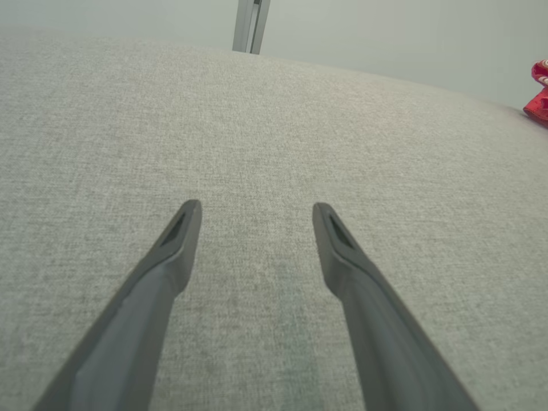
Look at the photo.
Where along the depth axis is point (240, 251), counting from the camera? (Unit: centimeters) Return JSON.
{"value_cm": 12}
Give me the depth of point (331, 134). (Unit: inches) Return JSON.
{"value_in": 8}
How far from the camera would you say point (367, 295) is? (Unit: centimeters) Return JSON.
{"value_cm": 7}
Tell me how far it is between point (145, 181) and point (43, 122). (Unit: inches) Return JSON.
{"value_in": 3}
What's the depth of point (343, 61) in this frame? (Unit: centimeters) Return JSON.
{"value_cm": 65}
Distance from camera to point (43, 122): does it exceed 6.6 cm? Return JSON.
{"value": true}
